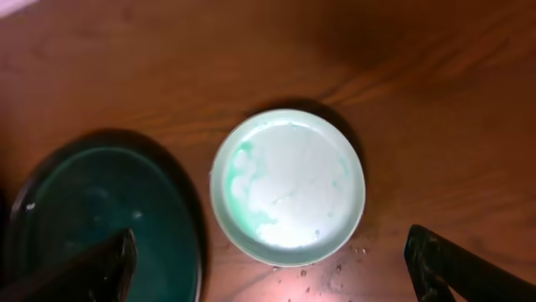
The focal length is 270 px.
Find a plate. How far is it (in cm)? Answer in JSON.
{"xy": [288, 186], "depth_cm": 34.3}
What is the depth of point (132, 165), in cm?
41.2
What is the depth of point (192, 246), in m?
0.37
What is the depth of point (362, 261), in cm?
32.4
